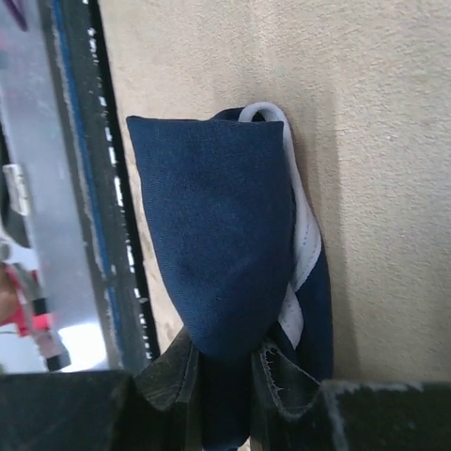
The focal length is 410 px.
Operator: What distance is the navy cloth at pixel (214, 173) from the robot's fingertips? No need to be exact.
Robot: Looks like 7 cm.
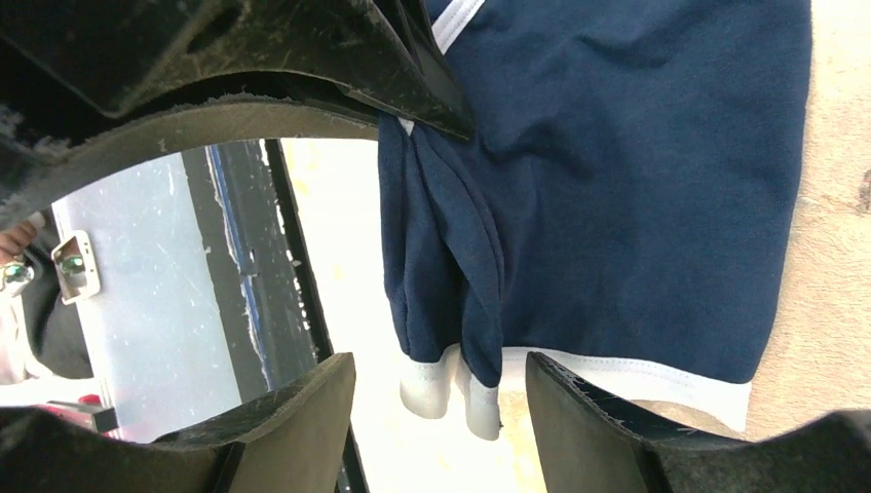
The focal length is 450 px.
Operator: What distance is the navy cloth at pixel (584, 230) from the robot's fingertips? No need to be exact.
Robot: Looks like 7 cm.
